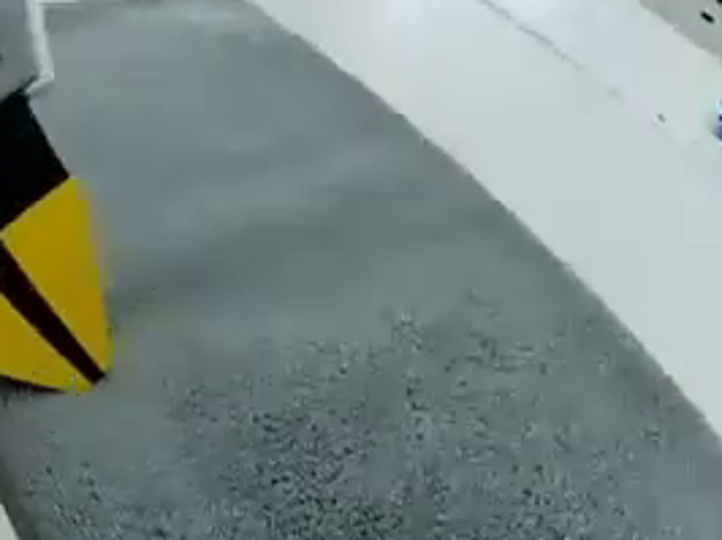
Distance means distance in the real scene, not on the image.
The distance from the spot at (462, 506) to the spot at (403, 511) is 1.6 cm.
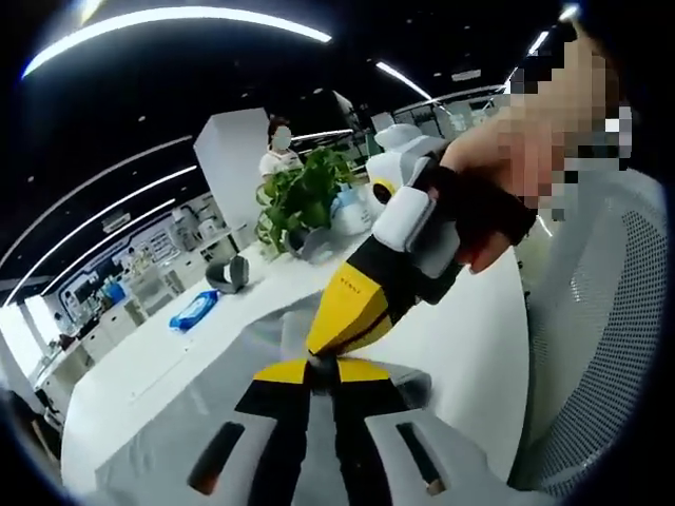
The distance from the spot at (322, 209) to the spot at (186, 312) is 50.9 cm.
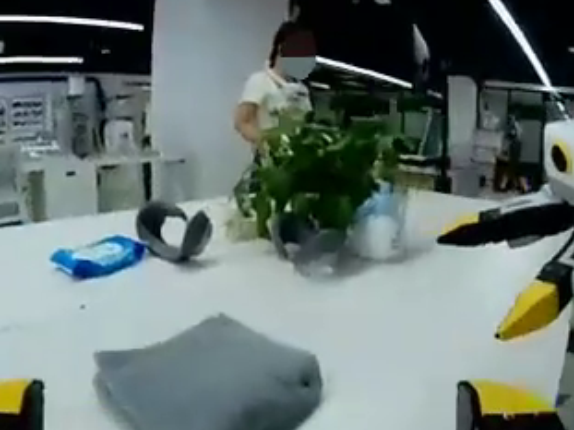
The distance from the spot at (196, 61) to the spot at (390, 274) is 327.8 cm.
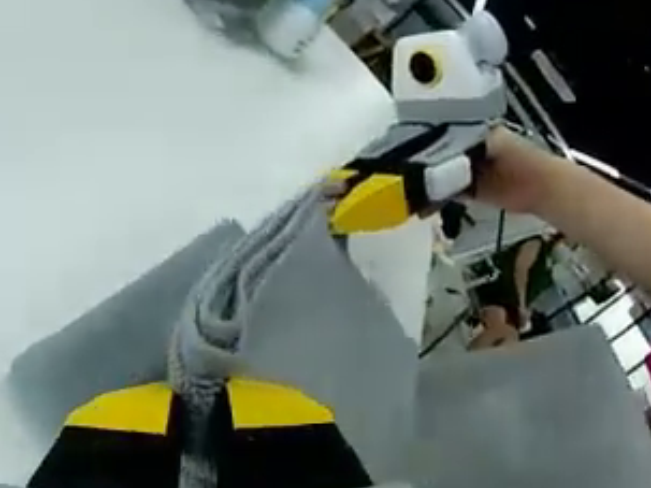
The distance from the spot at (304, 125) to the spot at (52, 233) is 43.8 cm.
